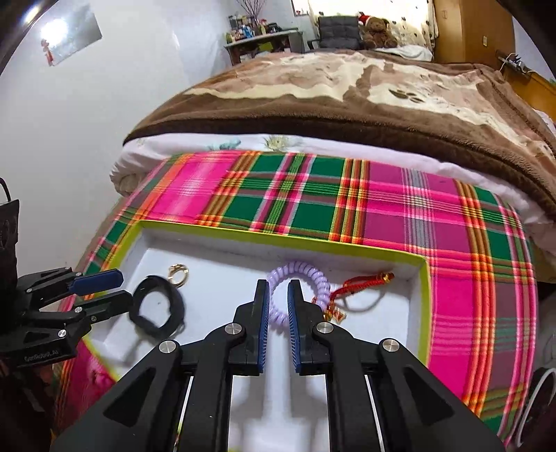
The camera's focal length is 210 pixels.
Distance of point <165, 289> from the lens?
Roughly 18.2cm.
I want to know how far the brown blanket at <347, 90> is from the camera.
Roughly 52.2cm.
what is distance between point <195, 235> and the brown blanket at <347, 90>
Roughly 62.5cm.
For this image, determine the depth of point <195, 235>.
Roughly 18.8cm.
What's the z-distance of point <296, 103> from the camera?
Roughly 38.7cm.
what is distance of point <285, 181> to the camera
Roughly 23.5cm.
distance camera point <312, 337>
Roughly 7.7cm.
